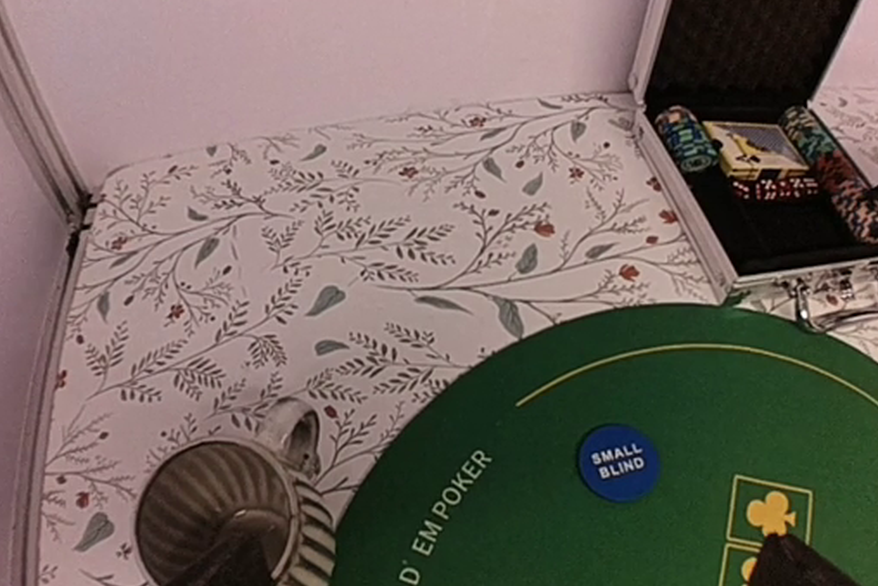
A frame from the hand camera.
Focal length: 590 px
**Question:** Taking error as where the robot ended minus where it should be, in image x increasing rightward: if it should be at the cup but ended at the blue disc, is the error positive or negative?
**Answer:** positive

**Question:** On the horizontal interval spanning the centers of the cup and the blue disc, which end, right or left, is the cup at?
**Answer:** left

